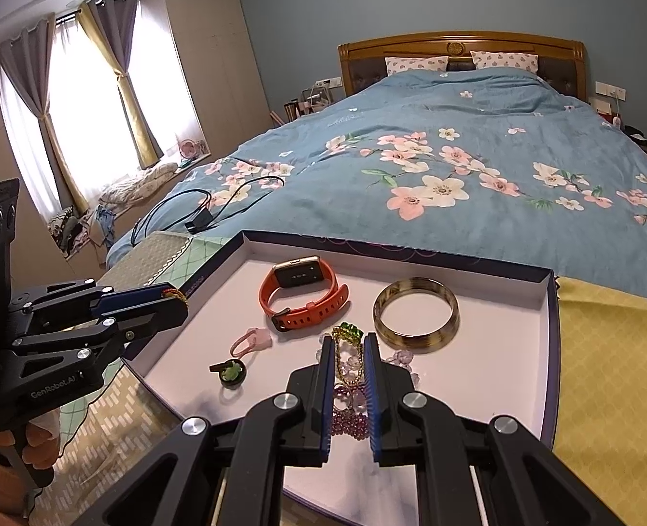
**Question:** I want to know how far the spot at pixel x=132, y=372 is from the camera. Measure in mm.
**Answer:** 185

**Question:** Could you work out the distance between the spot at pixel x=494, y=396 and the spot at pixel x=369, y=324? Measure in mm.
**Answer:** 102

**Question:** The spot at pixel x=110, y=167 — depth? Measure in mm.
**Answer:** 1915

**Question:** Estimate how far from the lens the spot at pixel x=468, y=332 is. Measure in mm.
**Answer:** 182

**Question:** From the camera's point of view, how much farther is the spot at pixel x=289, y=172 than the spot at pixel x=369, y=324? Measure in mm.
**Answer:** 646

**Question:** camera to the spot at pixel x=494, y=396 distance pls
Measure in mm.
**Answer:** 141

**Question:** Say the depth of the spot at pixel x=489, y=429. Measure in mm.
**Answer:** 60

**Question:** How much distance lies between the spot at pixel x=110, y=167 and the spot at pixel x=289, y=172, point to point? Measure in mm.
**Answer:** 2058

